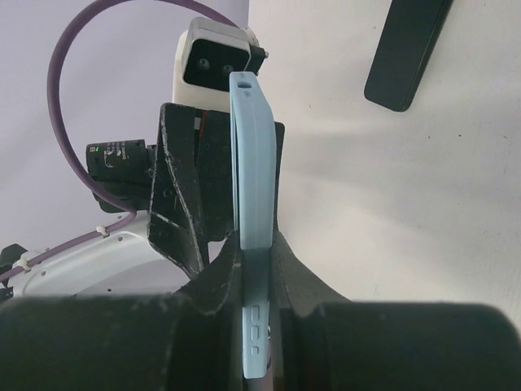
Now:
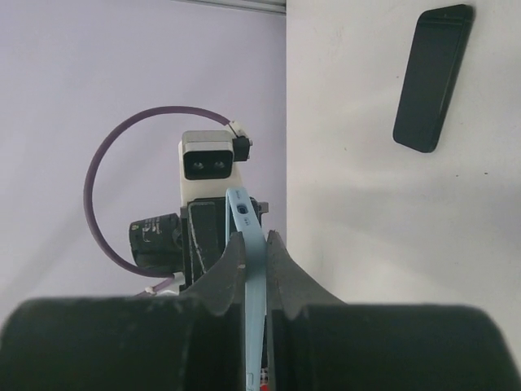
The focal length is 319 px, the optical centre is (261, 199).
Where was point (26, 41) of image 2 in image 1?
out of view
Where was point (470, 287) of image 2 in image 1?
[429, 249]
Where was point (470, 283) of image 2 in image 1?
[431, 244]
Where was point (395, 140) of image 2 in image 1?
[366, 97]
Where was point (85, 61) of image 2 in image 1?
out of view
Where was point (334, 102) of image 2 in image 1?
[301, 53]
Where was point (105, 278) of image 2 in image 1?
[35, 237]
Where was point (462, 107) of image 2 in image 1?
[442, 64]
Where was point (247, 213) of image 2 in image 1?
moved
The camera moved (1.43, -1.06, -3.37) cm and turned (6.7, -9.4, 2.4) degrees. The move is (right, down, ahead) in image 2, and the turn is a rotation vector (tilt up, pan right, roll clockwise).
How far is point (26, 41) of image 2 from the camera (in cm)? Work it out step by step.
Same point in image 1: out of view, so can't triangulate
Estimated depth ≈ 72.2 cm
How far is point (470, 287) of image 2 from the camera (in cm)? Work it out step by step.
Same point in image 1: (429, 249)
Lens distortion: small
With the camera's turn undone = (429, 249) rotated by (-6.7, 9.4, -2.4) degrees = (512, 287)
Shift in x = 512 − 470 = 42 px
Pixels from centre = 512 − 261 = 251 px
Depth = (focal length × move right − pixels from centre × move ahead) ÷ shift = (319 × 1.43 − 251 × (-3.37)) ÷ 42 = (456.17 − (-845.87)) ÷ 42 = 1302.04 ÷ 42 = 31.0 cm
